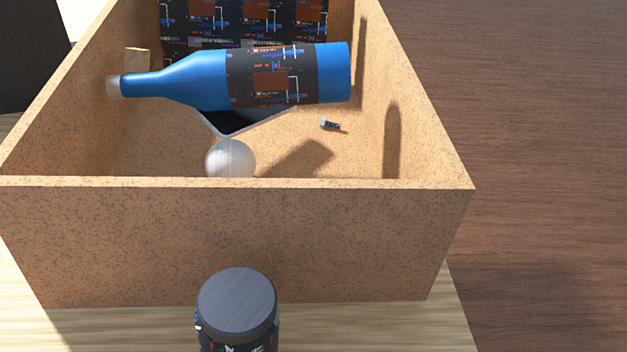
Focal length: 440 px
Relative to the camera, the block near [136, 60] sits at a depth of fifty-five centimetres.
In terms of distance to the camera, between the bottle near [246, 78] and the spot at pixel [49, 174] the larger belongs to the bottle near [246, 78].
Given the jar near [237, 312] and the bolt near [329, 123], the farther one from the lens is the bolt.
